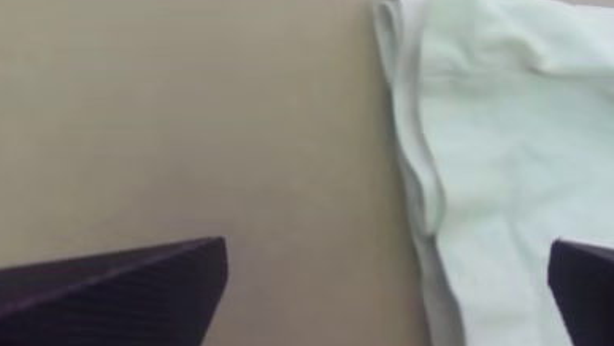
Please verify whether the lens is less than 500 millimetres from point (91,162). yes
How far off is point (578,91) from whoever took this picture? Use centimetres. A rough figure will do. 21 centimetres
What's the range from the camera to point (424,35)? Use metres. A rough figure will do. 0.20 metres
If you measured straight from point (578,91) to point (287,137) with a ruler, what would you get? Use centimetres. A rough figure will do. 12 centimetres
